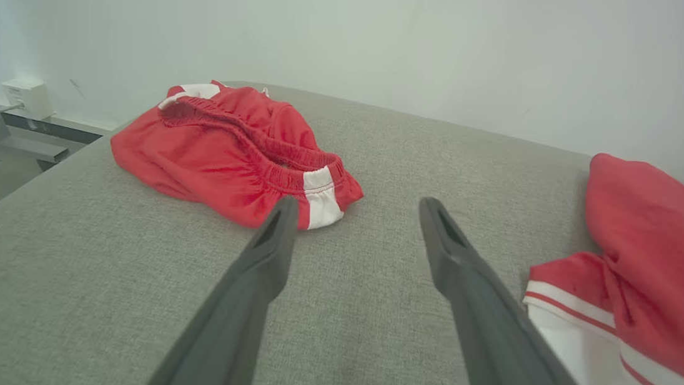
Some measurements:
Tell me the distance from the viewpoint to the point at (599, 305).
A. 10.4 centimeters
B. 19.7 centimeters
B. 19.7 centimeters
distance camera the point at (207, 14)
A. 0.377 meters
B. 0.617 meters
B. 0.617 meters
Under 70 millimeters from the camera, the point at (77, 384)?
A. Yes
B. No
B. No
